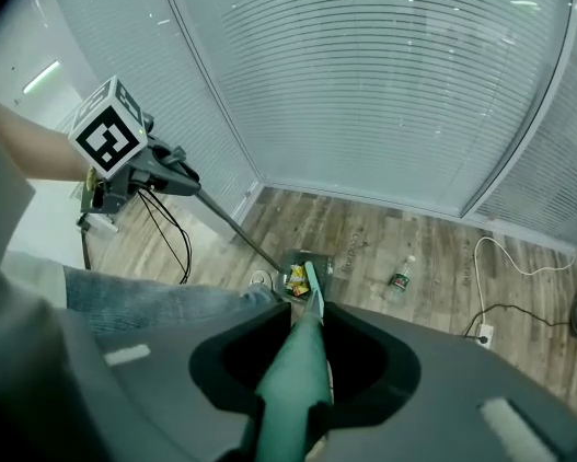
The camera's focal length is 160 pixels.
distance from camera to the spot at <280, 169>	954 millimetres
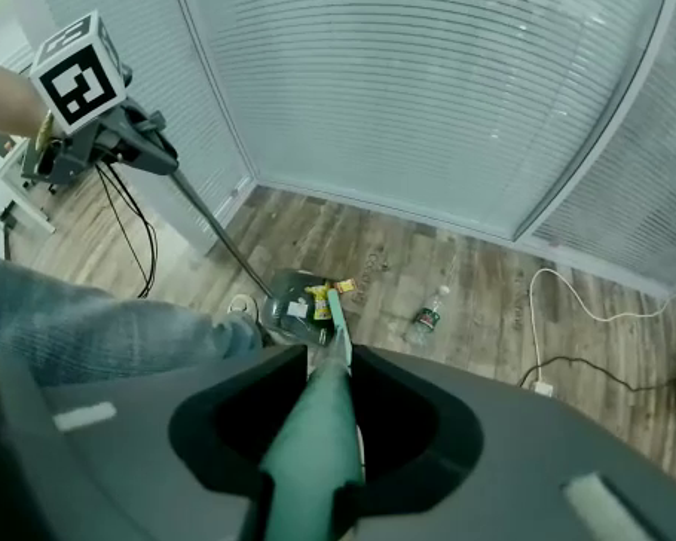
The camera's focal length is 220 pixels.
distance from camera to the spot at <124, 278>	875 millimetres
